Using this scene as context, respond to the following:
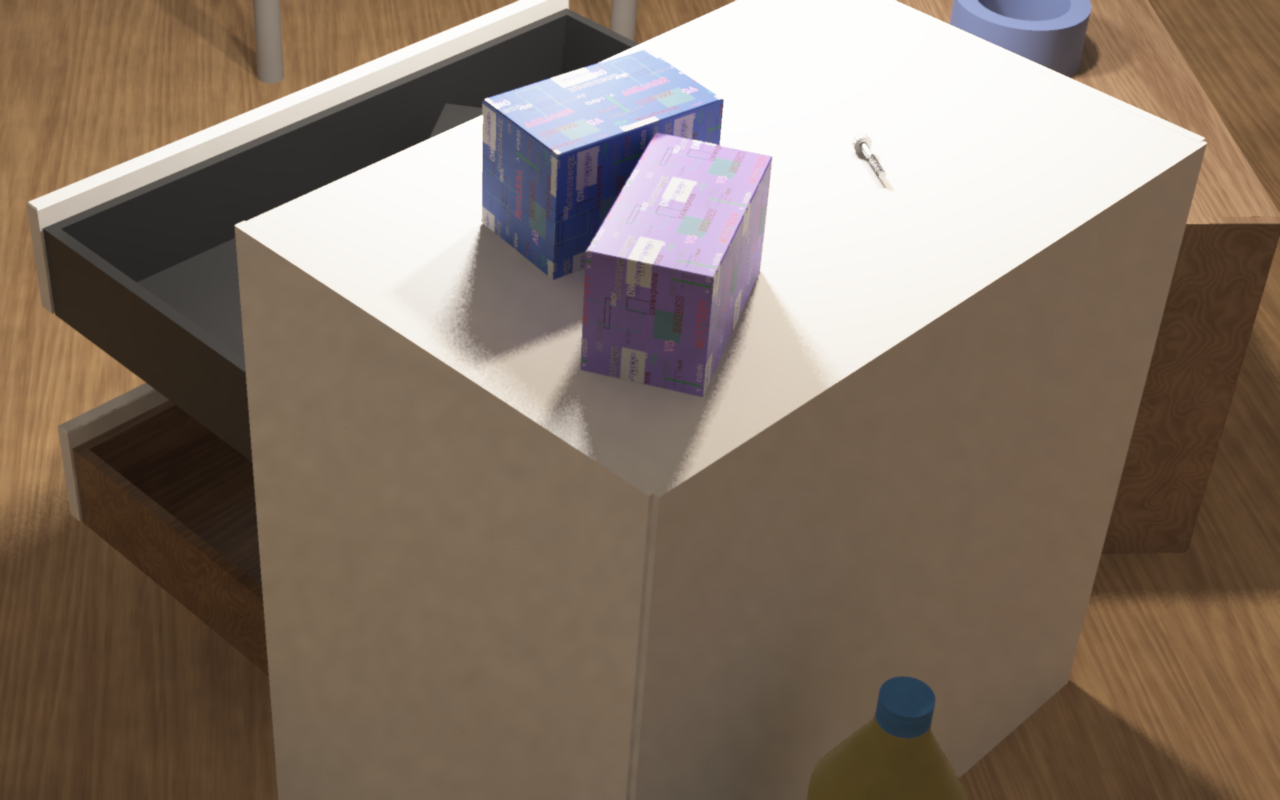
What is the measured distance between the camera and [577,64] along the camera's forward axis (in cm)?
161.0

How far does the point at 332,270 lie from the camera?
3.592 ft

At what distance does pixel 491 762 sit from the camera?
1175mm

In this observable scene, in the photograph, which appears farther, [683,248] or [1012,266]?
[1012,266]

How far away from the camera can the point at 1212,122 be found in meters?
1.587

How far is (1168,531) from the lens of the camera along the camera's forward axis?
5.413 ft

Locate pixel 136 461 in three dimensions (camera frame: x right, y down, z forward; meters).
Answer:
(-0.361, 0.044, 1.474)

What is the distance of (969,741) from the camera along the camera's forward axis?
4.719ft

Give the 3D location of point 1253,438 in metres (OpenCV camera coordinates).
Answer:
(0.536, 0.034, 1.792)

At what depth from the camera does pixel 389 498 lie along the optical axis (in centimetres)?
113.0

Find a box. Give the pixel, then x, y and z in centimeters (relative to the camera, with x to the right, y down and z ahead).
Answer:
(581, 150), at (-3.0, -12.9, 106.0)

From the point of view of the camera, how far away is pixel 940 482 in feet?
3.919

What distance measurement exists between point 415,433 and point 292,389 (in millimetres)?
108

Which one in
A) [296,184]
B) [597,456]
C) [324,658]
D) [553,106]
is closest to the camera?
[597,456]

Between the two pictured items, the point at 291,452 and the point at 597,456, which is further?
the point at 291,452

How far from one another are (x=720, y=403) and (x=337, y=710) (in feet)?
1.311

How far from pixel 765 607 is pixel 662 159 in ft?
0.803

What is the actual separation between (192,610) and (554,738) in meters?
0.391
